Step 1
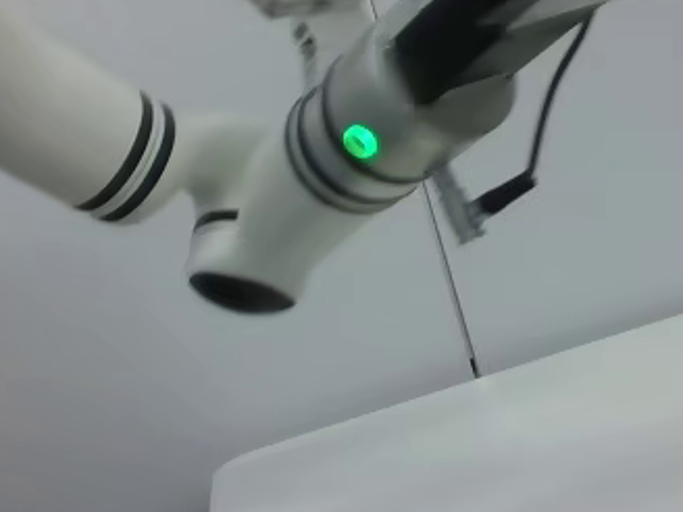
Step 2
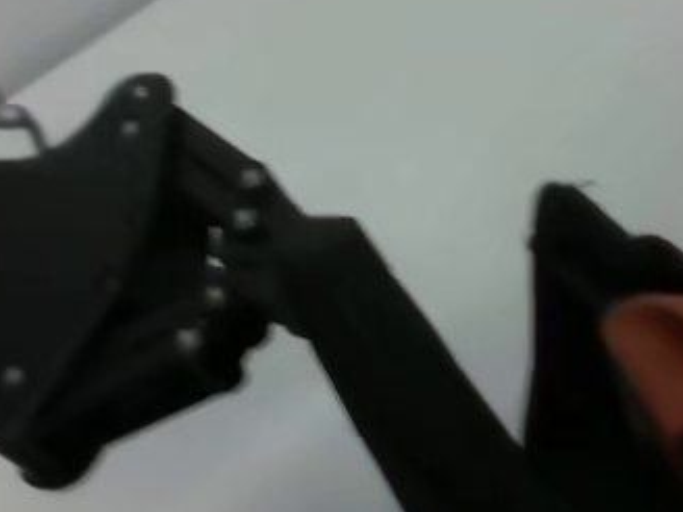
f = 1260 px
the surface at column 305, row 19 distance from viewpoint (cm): 66.5
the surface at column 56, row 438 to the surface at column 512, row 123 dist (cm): 36.2
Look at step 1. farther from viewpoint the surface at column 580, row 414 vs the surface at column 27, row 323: surface at column 27, row 323
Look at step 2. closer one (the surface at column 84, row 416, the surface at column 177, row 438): surface at column 84, row 416
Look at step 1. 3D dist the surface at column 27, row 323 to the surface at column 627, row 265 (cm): 41.2
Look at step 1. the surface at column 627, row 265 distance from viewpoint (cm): 88.0
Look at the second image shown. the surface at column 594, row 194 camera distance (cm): 50.6
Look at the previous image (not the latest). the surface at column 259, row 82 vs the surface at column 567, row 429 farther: surface at column 259, row 82
